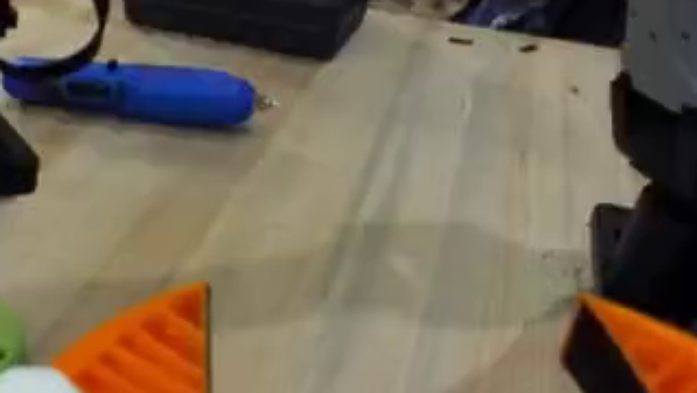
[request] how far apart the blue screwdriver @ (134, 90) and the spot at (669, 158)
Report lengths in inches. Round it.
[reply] 15in
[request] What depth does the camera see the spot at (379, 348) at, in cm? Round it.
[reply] 44cm
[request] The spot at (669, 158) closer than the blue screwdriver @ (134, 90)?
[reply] yep
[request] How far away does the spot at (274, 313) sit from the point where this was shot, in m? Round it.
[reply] 0.46m
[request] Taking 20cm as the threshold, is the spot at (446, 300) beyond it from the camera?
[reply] yep
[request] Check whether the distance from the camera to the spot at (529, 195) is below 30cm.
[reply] nope
